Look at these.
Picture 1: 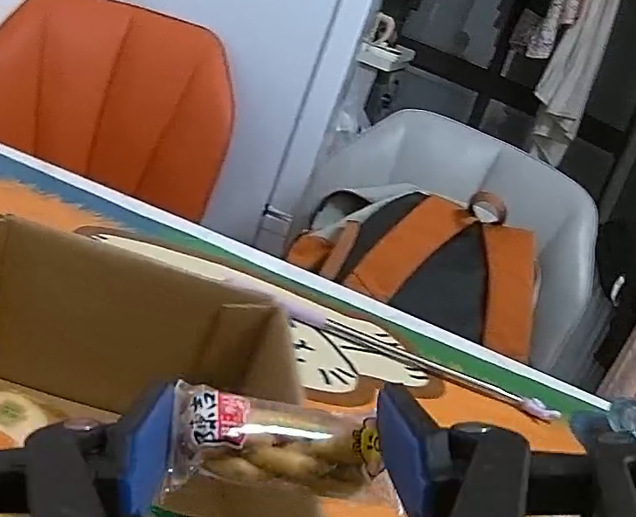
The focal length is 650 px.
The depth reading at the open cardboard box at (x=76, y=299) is 31.2 cm.
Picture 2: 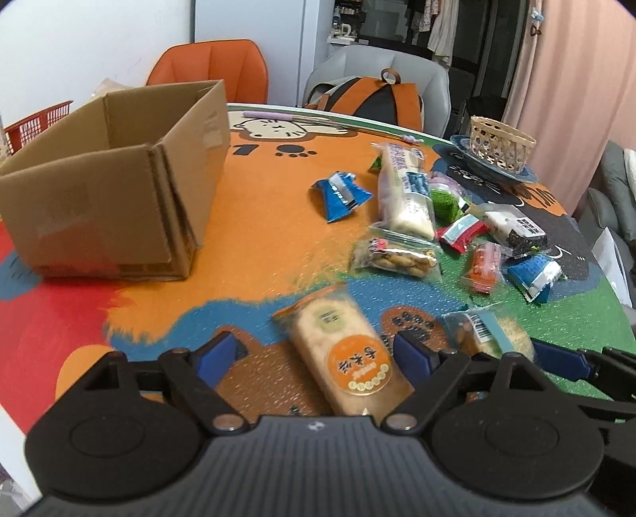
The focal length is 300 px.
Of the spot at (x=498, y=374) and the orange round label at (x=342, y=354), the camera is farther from the orange round label at (x=342, y=354).
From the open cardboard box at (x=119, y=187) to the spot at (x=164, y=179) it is 2.6 cm.
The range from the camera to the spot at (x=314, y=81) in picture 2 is 81.6 cm.
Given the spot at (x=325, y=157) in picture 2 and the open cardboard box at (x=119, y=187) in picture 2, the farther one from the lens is the spot at (x=325, y=157) in picture 2.
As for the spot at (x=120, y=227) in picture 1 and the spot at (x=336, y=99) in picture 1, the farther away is the spot at (x=336, y=99) in picture 1.
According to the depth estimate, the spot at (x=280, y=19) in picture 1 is 113.0 cm from the camera.
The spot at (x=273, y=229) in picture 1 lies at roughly 125.9 cm from the camera.
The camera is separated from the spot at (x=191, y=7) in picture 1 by 113.8 cm.
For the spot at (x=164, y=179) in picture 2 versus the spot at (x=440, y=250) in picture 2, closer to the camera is the spot at (x=164, y=179) in picture 2.
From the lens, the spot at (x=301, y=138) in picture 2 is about 39.9 cm away.
